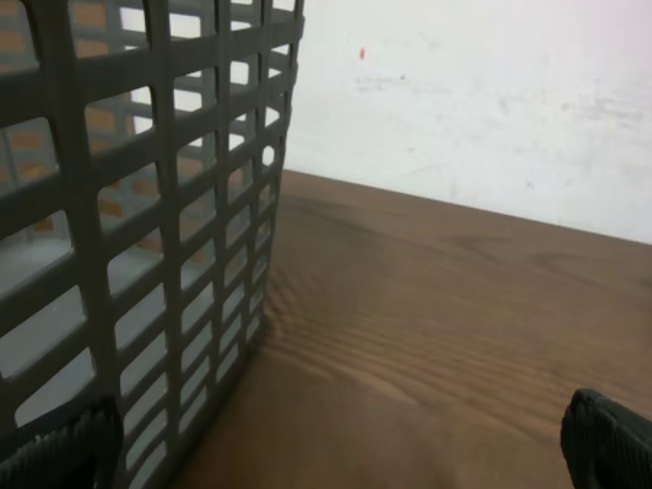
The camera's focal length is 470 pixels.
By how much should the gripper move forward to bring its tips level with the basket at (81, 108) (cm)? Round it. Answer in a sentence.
Along where the gripper points, the separation between its tips and the basket at (81, 108) is 4 centimetres.

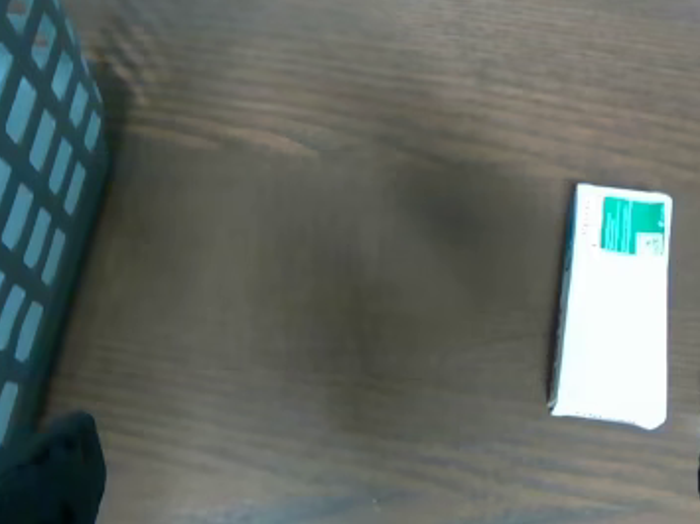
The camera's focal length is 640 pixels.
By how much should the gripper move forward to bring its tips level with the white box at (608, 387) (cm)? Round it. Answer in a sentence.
Along where the gripper points, the separation between its tips and the white box at (608, 387) is 17 centimetres.

